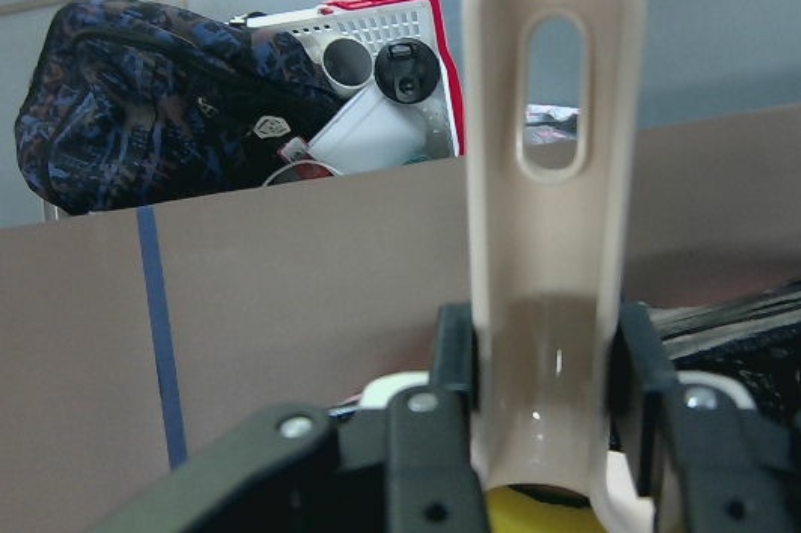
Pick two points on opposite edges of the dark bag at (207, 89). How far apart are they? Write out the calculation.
Actual span: about 42.9 cm
Edge pixels: (18, 115), (322, 74)
Span in the image = sqrt((322 - 18)^2 + (115 - 74)^2) = 307 px
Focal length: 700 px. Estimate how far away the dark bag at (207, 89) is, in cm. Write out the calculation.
Distance from the camera = focal length * actual span / span in the image = 700 * 42.9 / 307 = 97.8 cm
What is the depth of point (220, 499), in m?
0.085
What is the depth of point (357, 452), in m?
0.105
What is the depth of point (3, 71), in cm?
130.4
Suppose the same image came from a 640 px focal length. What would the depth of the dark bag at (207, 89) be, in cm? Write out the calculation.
Distance from the camera = focal length * actual span / span in the image = 640 * 42.9 / 307 = 89.4 cm
